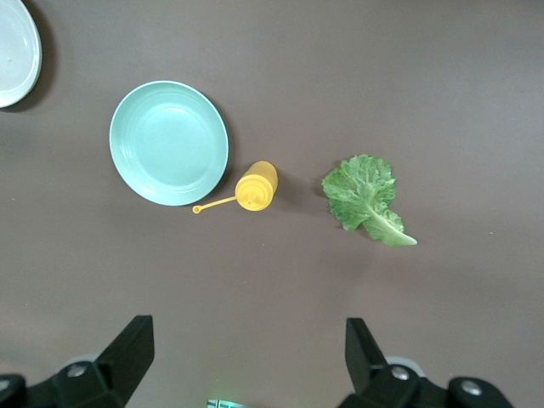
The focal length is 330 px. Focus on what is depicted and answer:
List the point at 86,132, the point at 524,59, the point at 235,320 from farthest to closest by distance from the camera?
the point at 235,320, the point at 86,132, the point at 524,59

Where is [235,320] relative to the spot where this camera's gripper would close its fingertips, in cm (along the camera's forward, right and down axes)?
(46.1, -6.2, 15.8)

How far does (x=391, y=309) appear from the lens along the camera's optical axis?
1.934 feet

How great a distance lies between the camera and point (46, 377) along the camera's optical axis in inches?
27.69

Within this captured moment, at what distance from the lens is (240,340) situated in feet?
2.083

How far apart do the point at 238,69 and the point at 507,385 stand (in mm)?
739

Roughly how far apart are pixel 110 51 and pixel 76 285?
43.9 cm

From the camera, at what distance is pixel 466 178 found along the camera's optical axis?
52.1 centimetres

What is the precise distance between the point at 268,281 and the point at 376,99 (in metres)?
0.359

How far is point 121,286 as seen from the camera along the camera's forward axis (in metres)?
0.630

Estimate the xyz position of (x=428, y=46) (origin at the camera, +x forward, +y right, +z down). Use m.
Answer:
(0.479, 0.227, -0.234)

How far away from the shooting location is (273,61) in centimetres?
50.5

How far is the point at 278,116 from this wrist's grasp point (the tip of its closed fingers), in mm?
414

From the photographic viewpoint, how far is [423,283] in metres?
0.571

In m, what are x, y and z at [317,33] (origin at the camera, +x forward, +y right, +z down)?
(0.489, 0.065, -0.257)

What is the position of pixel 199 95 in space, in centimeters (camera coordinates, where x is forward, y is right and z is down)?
(50.1, -11.4, -16.8)

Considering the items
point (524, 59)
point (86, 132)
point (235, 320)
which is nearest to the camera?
point (524, 59)

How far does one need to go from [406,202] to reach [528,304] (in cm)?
28.3

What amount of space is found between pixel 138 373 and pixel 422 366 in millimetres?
629

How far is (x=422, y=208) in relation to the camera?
54.0cm

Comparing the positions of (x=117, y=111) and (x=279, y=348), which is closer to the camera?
(x=117, y=111)

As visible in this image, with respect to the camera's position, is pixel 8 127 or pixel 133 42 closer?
pixel 133 42

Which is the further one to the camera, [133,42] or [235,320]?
[235,320]

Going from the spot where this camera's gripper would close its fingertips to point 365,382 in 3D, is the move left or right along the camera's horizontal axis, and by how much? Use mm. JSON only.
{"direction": "right", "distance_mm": 43}

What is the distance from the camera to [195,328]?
2.094ft

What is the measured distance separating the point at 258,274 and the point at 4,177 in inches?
19.65

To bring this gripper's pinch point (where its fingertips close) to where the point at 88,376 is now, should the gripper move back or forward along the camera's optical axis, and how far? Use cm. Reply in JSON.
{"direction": "back", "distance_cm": 6.1}
